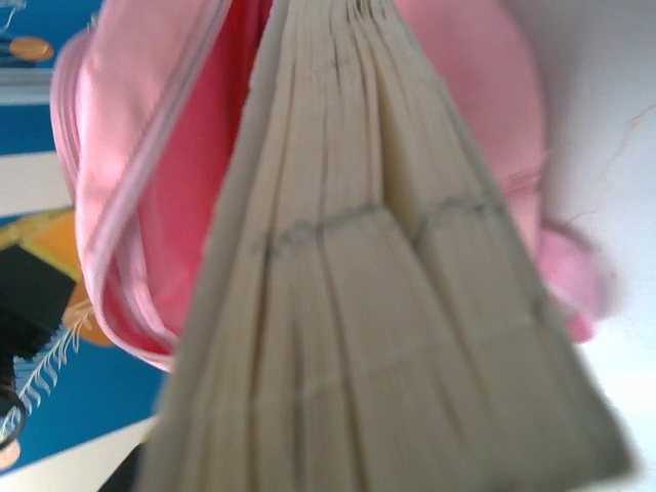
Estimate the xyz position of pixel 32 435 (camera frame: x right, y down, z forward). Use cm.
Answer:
(-46.4, 29.9, 63.1)

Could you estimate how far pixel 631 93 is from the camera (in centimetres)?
18.3

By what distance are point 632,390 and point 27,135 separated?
3.018ft

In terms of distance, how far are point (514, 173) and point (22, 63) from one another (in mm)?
838

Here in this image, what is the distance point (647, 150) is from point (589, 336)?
0.102 m

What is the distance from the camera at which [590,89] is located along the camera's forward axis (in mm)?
196

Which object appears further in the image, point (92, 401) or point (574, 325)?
point (92, 401)

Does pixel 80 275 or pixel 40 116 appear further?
pixel 40 116

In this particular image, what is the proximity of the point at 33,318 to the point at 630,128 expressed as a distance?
0.315 meters

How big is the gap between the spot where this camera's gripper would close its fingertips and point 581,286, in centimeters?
18.9

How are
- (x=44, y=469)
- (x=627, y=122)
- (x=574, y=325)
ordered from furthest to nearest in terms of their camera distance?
1. (x=44, y=469)
2. (x=574, y=325)
3. (x=627, y=122)

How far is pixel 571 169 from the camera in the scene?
0.213 meters

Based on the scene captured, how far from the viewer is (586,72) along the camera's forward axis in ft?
0.645

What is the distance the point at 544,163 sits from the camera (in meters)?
0.224

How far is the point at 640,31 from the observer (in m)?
0.176

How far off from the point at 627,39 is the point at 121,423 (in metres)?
0.816

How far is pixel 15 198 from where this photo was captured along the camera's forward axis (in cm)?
70.1

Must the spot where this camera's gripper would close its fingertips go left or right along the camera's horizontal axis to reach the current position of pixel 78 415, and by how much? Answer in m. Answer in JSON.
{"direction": "left", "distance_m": 0.415}

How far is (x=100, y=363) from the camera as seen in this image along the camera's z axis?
27.59 inches

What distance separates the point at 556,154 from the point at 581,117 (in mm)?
22

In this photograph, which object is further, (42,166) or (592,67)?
(42,166)

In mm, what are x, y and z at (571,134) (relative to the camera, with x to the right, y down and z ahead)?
(128, -58, 209)

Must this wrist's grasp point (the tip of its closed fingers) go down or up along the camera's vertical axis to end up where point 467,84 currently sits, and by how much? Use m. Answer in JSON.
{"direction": "up", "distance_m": 0.126}

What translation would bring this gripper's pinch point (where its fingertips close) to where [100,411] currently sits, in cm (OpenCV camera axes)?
(-38.6, 25.0, 58.9)

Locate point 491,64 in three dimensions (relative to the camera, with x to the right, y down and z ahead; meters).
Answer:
(0.093, -0.102, 0.225)

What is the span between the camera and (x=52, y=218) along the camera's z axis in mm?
224

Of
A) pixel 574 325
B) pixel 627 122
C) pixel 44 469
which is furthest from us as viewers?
pixel 44 469
